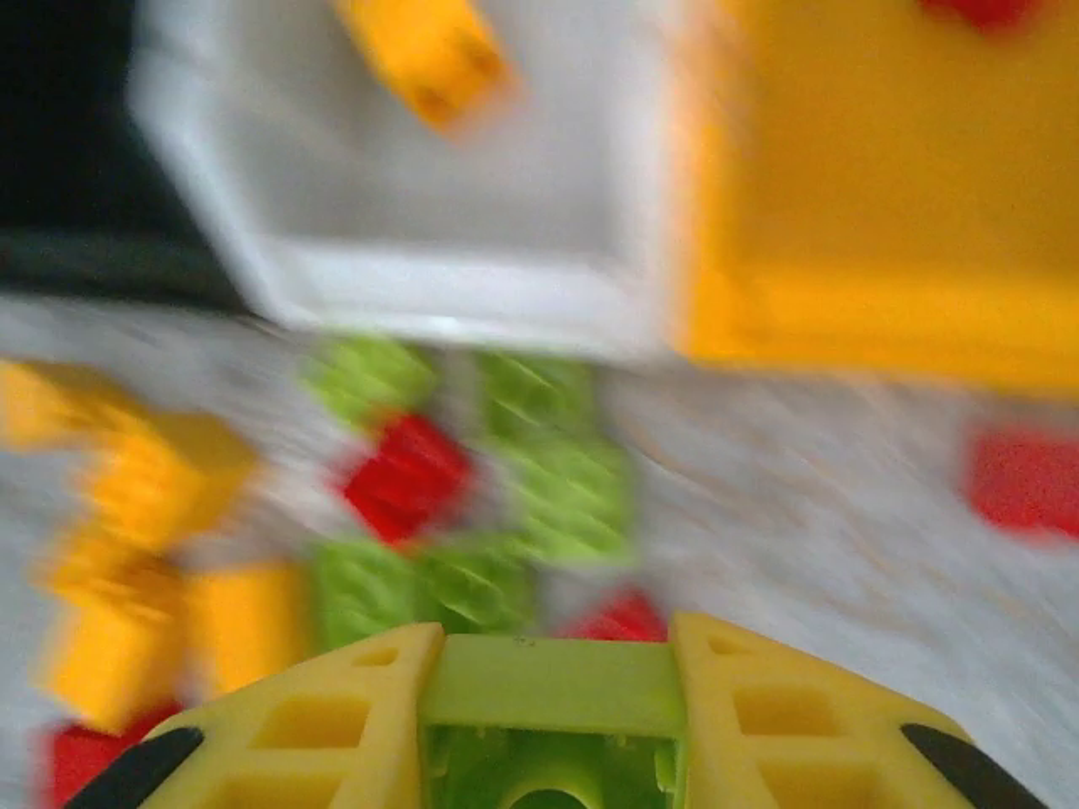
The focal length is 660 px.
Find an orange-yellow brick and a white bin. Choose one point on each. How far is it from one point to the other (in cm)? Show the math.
Orange-yellow brick: pixel (113, 666), depth ≈ 21.1 cm
White bin: pixel (515, 235), depth ≈ 20.9 cm
Gap across the image ≈ 19.0 cm
Depth gap = 21.1 - 20.9 = 0.2 cm
Total distance = sqrt(gap across the image^2 + depth gap^2) = sqrt(19.0^2 + 0.2^2) = 19.0 cm
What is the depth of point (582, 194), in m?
0.204
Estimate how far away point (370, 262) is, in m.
0.175
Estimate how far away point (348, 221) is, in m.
0.214
